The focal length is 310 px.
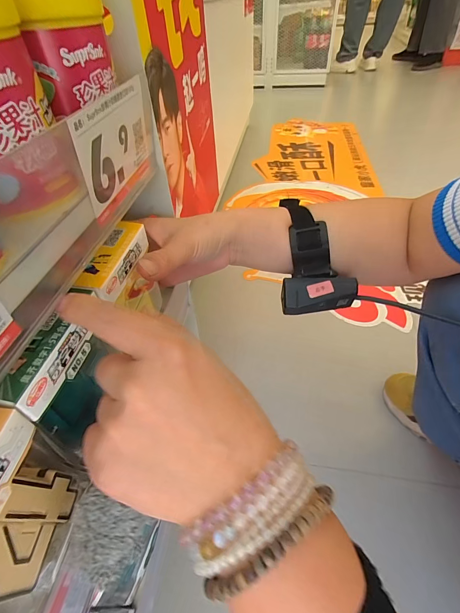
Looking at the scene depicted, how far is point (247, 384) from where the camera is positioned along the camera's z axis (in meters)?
0.645

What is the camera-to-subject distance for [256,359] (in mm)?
682

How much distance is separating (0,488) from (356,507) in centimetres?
52.5

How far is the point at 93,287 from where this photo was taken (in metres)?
0.191

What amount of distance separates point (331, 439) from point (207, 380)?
515 mm

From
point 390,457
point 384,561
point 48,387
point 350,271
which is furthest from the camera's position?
point 390,457

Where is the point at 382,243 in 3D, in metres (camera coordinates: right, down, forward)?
(0.145, -0.059, 0.290)

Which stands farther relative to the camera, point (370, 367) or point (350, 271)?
point (370, 367)

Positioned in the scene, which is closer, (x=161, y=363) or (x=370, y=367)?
(x=161, y=363)

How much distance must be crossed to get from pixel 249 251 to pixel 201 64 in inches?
24.25

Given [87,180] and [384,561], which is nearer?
[87,180]

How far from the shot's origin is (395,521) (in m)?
0.477

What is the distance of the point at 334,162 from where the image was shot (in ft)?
4.664

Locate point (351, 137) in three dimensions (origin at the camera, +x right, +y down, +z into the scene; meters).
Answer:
(0.649, -0.902, 1.632)

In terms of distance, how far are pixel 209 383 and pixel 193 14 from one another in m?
0.770

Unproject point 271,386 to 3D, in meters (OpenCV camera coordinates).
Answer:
(0.088, 0.168, 0.641)

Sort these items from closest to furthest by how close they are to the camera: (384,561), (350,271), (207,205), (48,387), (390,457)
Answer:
(48,387) → (350,271) → (384,561) → (390,457) → (207,205)

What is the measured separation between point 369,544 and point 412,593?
0.068 m

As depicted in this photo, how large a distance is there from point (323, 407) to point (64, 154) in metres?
0.596

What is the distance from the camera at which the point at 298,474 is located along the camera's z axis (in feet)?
0.450

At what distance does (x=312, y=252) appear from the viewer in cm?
28.9

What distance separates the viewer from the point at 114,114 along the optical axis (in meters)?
0.183

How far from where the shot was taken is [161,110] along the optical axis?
48.9cm
